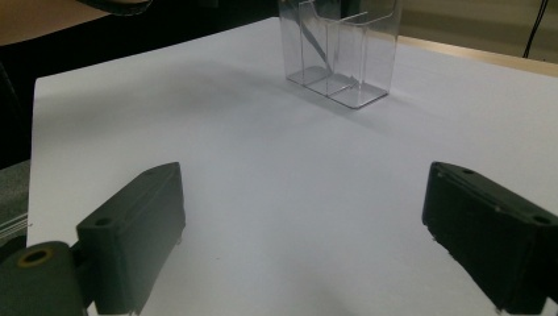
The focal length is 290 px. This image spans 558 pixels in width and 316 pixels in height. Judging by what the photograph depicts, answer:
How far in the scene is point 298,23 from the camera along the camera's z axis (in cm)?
30.9

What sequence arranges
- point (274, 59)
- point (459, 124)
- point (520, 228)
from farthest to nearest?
point (274, 59)
point (459, 124)
point (520, 228)

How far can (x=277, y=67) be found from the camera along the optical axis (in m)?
0.41

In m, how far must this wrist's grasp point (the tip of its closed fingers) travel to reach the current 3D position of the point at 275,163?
0.13

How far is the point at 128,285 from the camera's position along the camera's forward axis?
64 mm

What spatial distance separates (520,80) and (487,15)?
1.17 meters

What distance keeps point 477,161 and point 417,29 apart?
4.777 feet

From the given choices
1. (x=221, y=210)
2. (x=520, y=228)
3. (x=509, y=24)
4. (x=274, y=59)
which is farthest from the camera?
(x=509, y=24)

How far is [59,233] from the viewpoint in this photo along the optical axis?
20.5 centimetres

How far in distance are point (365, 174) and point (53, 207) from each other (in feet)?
0.82

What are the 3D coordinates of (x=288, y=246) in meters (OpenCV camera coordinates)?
(0.006, 0.055, 0.176)

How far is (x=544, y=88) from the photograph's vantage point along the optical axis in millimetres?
291

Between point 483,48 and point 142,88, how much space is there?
4.651 feet

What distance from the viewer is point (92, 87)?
1.409 ft

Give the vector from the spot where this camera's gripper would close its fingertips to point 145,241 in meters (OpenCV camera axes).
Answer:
(-0.042, 0.014, -0.042)

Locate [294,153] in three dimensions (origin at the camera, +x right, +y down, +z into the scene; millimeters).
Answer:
(14, -4, 251)

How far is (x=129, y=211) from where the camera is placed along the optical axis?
0.07 metres

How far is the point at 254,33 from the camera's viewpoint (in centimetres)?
57.2

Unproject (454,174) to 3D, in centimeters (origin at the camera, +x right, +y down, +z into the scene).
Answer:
(5.0, 0.5, 8.1)

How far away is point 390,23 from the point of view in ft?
0.86

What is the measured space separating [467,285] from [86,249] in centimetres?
16.9

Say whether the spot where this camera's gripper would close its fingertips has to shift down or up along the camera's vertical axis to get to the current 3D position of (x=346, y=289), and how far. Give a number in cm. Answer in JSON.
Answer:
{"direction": "down", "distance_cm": 6.4}

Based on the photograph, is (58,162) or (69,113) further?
(69,113)

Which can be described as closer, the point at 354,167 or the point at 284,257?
the point at 284,257

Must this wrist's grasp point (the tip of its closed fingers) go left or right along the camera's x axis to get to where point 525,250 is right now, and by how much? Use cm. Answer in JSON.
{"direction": "right", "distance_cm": 4.3}

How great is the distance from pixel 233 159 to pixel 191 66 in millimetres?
275

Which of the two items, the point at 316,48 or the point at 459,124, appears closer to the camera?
the point at 459,124
